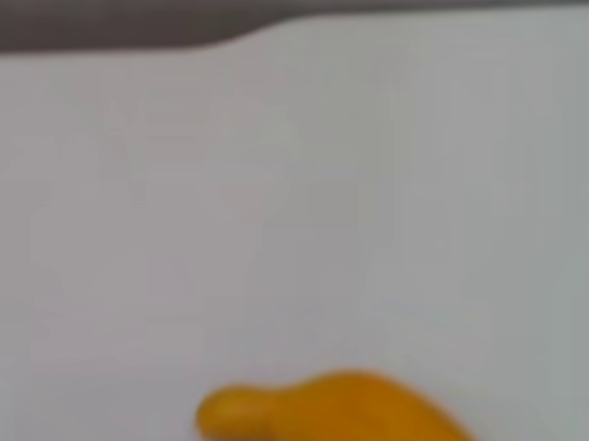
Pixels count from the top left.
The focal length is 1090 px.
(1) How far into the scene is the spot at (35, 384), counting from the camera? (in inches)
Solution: Maybe 14.2 inches.
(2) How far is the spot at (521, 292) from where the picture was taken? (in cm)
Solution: Estimated at 36.3 centimetres.
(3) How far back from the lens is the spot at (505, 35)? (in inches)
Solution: 18.6 inches from the camera.
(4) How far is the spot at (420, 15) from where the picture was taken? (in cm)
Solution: I'd say 49.3 centimetres.
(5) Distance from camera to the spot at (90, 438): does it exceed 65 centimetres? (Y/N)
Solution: N
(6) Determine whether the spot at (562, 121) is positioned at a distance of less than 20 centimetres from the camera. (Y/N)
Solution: N
